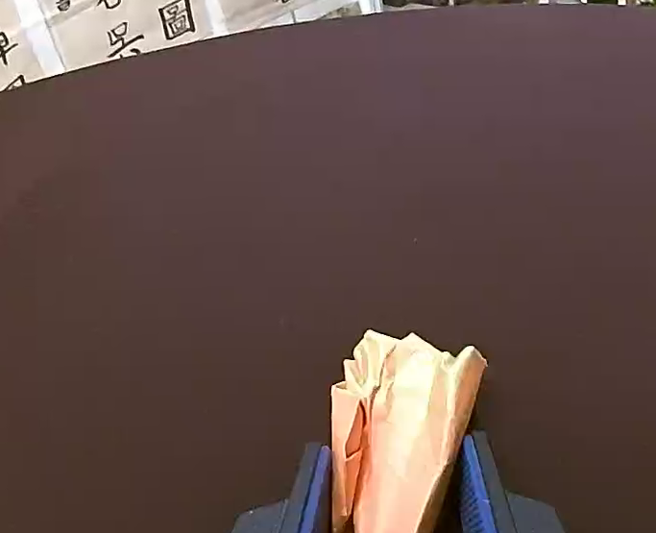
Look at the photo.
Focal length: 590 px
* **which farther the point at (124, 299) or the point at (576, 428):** The point at (124, 299).
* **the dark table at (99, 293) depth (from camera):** 18.8 cm.
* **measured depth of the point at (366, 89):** 25.0 cm.
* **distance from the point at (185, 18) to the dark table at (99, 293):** 89.8 cm.
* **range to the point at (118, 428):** 14.8 cm.
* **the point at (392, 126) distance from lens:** 22.4 cm.
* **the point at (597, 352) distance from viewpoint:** 13.6 cm.
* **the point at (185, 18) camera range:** 94.9 cm.
